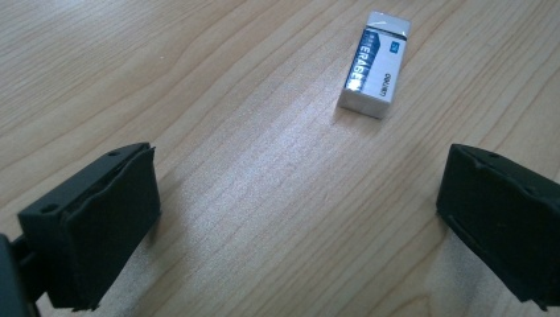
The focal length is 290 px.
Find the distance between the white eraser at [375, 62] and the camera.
11cm

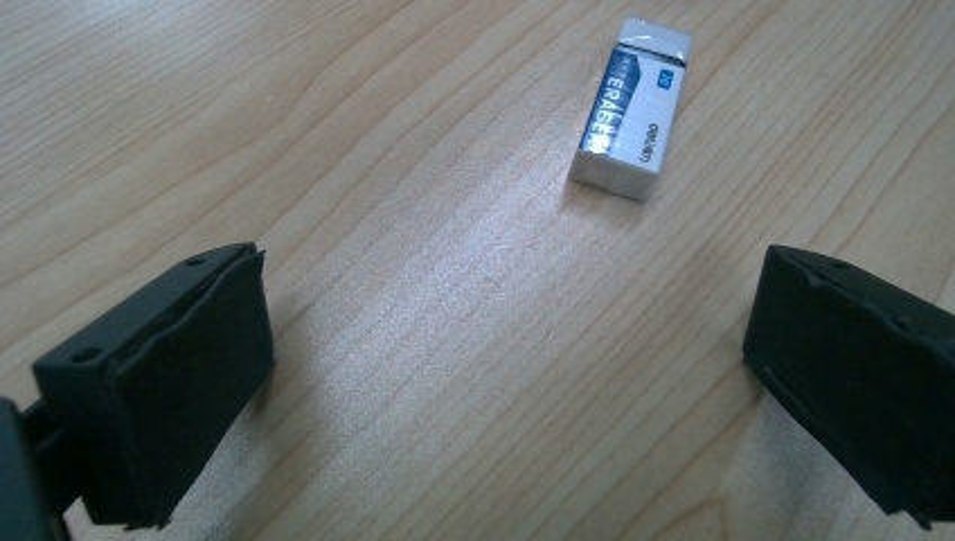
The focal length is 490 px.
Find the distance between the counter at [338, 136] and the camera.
12cm

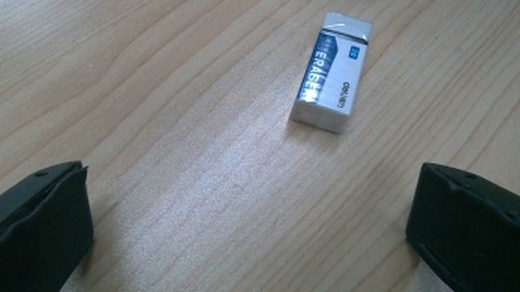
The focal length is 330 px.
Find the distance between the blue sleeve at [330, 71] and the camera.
11cm

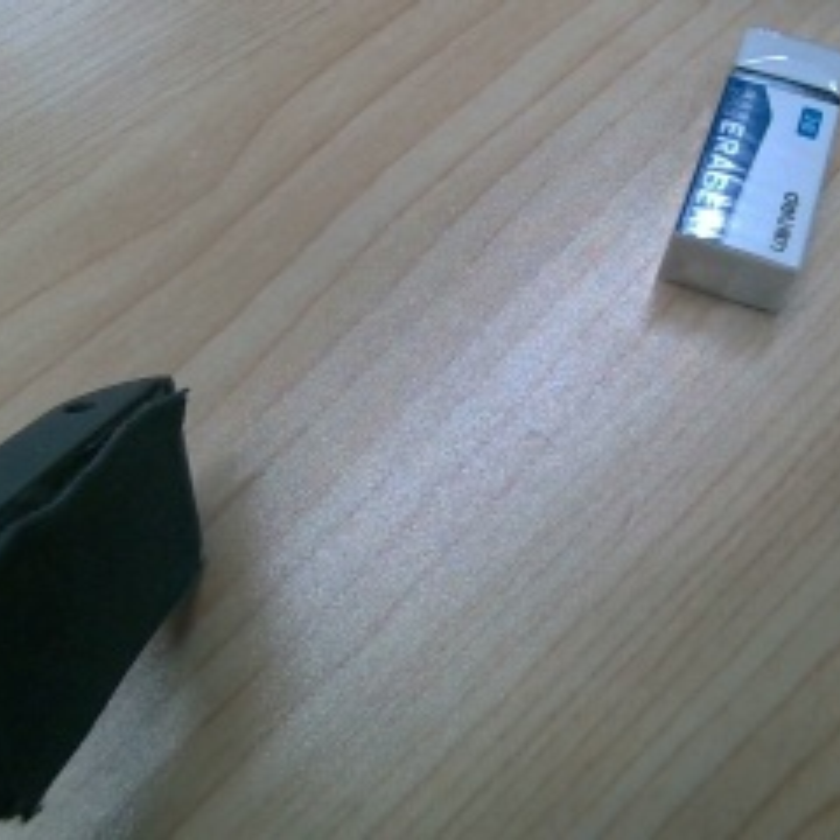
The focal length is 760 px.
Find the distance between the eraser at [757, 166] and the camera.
11cm

